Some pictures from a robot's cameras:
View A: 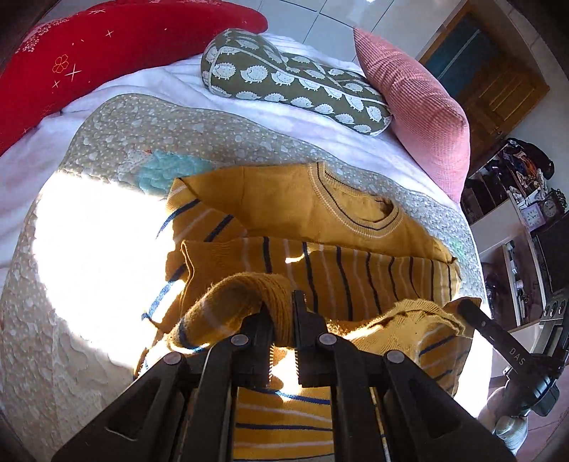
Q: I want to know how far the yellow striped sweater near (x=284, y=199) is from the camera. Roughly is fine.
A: About 9 in
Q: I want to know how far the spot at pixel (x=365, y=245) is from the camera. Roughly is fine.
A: About 10 in
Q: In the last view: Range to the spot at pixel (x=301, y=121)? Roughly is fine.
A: About 14 in
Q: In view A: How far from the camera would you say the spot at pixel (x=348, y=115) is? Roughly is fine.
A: About 15 in
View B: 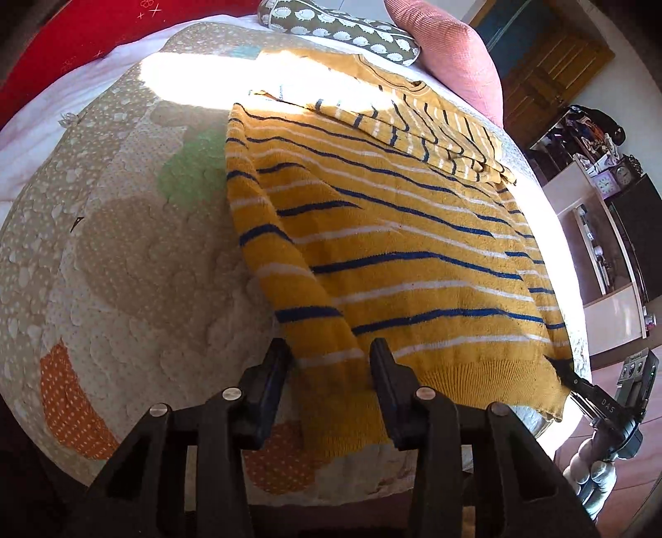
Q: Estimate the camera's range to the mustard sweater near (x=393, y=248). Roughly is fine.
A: About 6 in
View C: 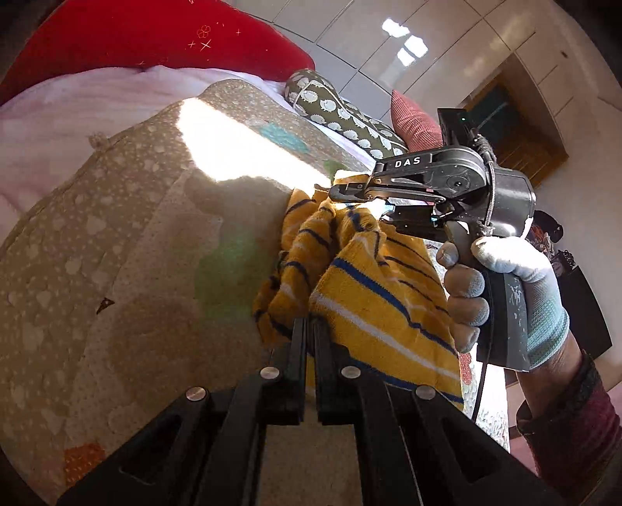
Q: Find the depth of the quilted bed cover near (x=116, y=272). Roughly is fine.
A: About 5 in
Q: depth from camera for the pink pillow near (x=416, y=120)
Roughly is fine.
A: About 23 in
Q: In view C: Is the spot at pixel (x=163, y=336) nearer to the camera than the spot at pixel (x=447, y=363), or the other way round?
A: The spot at pixel (x=163, y=336)
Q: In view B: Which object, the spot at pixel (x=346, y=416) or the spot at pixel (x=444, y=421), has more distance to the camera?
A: The spot at pixel (x=346, y=416)
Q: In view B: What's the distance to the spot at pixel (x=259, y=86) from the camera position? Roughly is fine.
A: About 8 in
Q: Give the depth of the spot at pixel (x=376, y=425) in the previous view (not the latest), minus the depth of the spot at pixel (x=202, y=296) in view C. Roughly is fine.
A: -2 in
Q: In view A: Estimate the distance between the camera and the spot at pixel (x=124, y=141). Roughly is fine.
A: About 8 in
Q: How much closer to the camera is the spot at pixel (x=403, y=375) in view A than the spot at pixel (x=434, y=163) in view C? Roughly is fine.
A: 3 in
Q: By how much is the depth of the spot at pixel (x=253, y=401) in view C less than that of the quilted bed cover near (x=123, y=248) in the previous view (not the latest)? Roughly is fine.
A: 2 in
